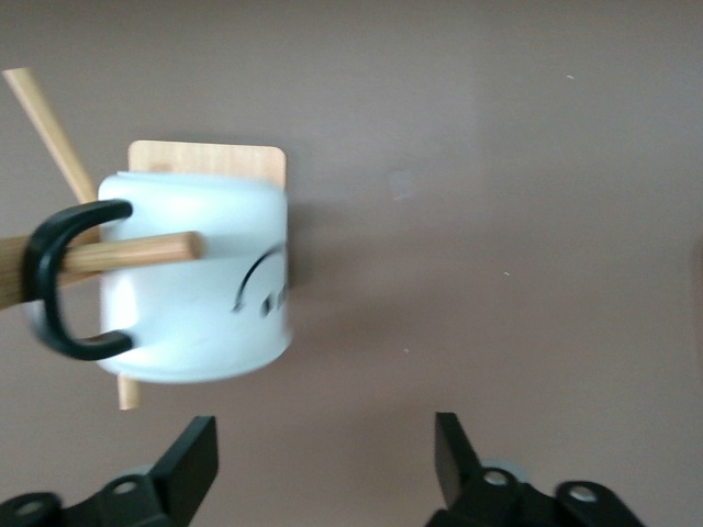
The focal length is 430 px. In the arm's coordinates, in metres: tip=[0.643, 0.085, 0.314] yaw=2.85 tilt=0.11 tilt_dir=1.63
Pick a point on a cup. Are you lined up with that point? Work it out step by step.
Cup: at (199, 321)
Where the gripper would land: (334, 270)
Offset right in the picture ≈ -0.061 m
Offset up in the picture ≈ 0.032 m (measured parallel to the ground, though from here the point appears below the landing spot)
Picture right, in the arm's axes = (cos(yaw), sin(yaw)) = (cos(2.85), sin(2.85)) = (-0.958, 0.287)
Picture up, in the arm's axes = (-sin(yaw), cos(yaw)) = (-0.287, -0.958)
Move = offset right * picture right + offset up * picture up = -0.061 * (-0.958, 0.287) + 0.032 * (-0.287, -0.958) = (0.049, -0.048) m
Goal = tip + move = (0.643, 0.085) + (0.049, -0.048) = (0.692, 0.037) m
Length of the move = sqrt(0.049^2 + (-0.048)^2) = 0.069 m
Lined up (within 0.02 m)? 0.069 >= 0.02, so no
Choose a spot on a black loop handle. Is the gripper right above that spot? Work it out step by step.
Black loop handle: at (47, 242)
Where the gripper would land: (334, 270)
Offset right in the picture ≈ -0.100 m
Offset up in the picture ≈ 0.075 m
Picture right, in the arm's axes = (cos(yaw), sin(yaw)) = (cos(2.85), sin(2.85)) = (-0.958, 0.287)
Picture up, in the arm's axes = (-sin(yaw), cos(yaw)) = (-0.287, -0.958)
Move = offset right * picture right + offset up * picture up = -0.100 * (-0.958, 0.287) + 0.075 * (-0.287, -0.958) = (0.074, -0.101) m
Goal = tip + move = (0.643, 0.085) + (0.074, -0.101) = (0.717, -0.016) m
Length of the move = sqrt(0.074^2 + (-0.101)^2) = 0.125 m
Lined up (within 0.02 m)? 0.125 >= 0.02, so no
